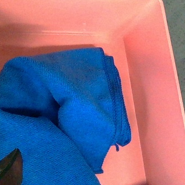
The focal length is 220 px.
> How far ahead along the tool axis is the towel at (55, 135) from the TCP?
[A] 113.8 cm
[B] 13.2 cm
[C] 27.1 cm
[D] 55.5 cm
B
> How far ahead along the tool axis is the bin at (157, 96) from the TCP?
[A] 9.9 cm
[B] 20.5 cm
B
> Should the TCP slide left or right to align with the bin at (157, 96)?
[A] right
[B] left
A
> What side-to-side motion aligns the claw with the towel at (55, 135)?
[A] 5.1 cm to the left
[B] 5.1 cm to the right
A
